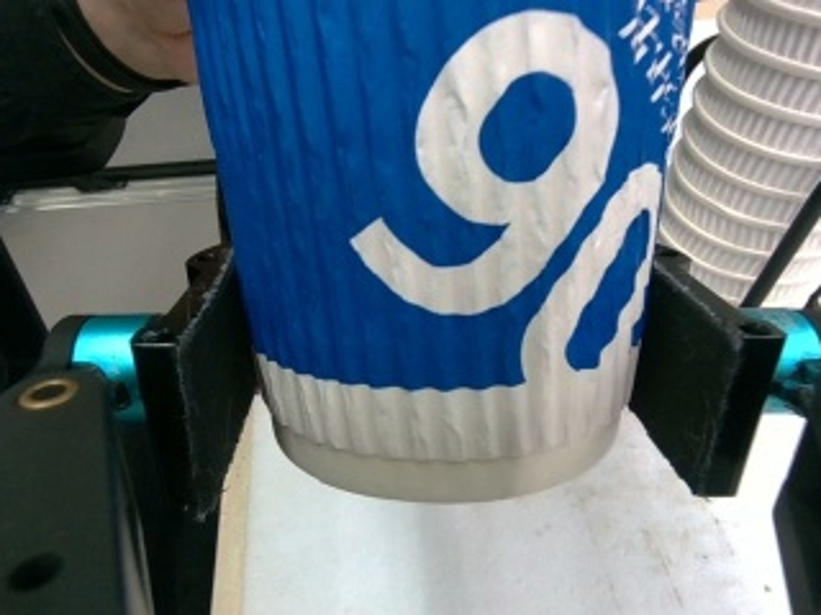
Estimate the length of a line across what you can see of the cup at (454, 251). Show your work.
Actual size: about 6.0 cm
Opposite edges: (234, 251), (652, 251)
Apparent size = 652 - 234 = 418 px
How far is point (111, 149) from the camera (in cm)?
36.0
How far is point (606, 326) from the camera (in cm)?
7.8
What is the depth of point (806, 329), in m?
0.08
